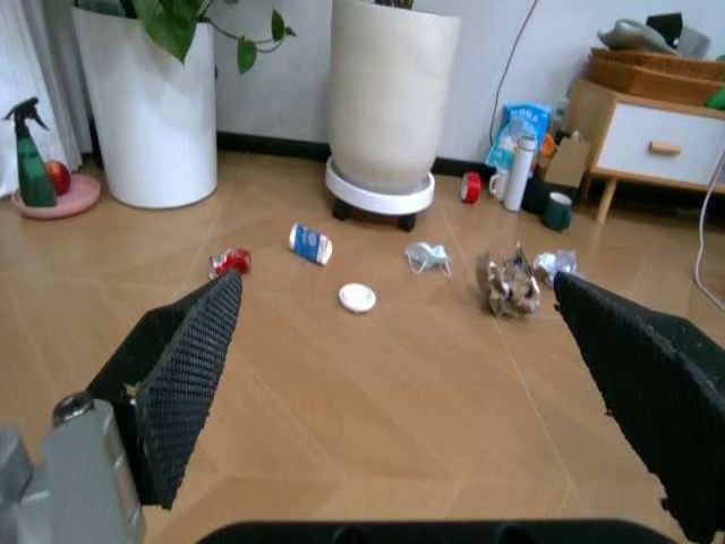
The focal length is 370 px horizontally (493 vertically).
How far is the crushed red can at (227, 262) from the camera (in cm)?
96.2
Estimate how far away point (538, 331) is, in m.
0.968
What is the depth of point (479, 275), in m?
1.017
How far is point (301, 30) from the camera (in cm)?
148.5
